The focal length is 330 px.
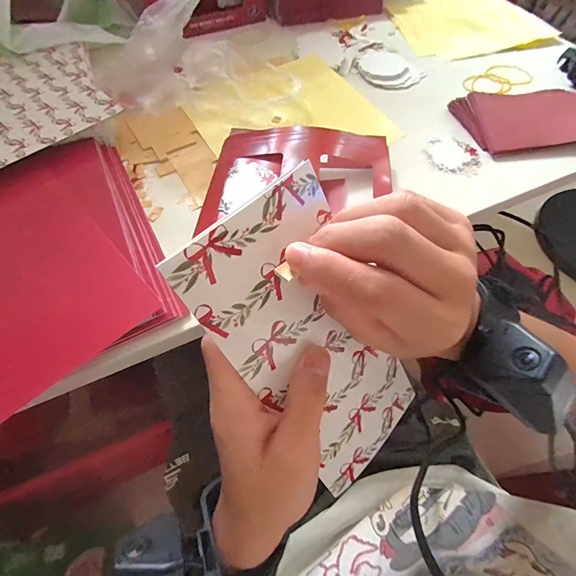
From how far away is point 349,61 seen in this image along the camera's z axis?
504mm

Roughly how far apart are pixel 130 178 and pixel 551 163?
483 mm

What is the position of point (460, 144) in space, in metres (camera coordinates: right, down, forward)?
(0.213, -0.178, 0.410)

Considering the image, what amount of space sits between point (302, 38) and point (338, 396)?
1.900 ft

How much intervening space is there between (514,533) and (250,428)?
213mm

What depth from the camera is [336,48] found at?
0.519 meters

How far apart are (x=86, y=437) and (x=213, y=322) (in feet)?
1.839

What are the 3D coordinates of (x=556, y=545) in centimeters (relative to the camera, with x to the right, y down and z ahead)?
(16.4, 15.8, 20.3)

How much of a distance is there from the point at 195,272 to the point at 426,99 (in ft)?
1.596

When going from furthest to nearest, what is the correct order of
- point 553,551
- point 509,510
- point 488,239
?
point 488,239
point 509,510
point 553,551

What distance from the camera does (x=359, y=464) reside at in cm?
20.5

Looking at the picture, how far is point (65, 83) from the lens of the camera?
0.412 metres

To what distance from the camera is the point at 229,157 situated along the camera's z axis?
0.380m

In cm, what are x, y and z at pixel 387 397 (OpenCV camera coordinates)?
(6.4, 7.0, 21.3)

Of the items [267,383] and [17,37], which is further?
[17,37]

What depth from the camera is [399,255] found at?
12.2 centimetres

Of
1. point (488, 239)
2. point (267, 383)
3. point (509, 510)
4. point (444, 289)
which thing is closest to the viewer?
point (444, 289)

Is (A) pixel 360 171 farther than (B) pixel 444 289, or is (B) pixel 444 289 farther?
(A) pixel 360 171

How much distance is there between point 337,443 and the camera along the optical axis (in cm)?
19.1

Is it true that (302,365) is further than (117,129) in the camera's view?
No

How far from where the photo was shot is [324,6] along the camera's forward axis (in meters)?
0.568

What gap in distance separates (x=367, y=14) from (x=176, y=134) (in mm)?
460

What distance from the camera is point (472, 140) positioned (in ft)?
1.346
